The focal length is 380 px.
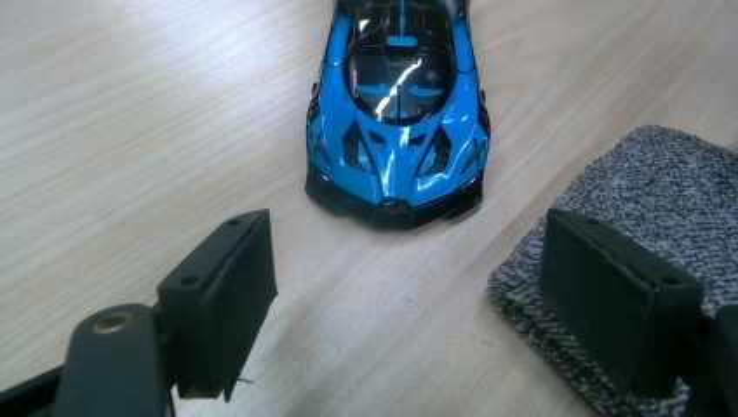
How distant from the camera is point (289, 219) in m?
0.144

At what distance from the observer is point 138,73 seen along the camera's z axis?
0.184m

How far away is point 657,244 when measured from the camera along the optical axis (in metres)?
0.115

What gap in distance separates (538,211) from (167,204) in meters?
0.146

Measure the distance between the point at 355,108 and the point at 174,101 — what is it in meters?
0.095

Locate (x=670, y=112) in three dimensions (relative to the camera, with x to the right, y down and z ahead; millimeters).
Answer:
(143, -46, 178)

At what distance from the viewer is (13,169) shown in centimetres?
15.3

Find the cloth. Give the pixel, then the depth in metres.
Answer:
(643,190), 0.131 metres

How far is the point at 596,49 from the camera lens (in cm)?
20.2

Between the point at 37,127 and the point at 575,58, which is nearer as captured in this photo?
the point at 37,127

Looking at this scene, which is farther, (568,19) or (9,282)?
(568,19)

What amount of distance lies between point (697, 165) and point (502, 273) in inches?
3.47

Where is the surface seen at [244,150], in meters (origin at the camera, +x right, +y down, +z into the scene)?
(-0.053, -0.025, 0.161)

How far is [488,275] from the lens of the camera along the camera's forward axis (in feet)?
0.443

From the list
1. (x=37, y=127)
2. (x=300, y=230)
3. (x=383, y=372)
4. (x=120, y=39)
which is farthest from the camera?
(x=120, y=39)

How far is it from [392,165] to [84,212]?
0.119m

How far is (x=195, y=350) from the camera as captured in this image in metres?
0.067

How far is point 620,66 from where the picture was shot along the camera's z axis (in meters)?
0.195
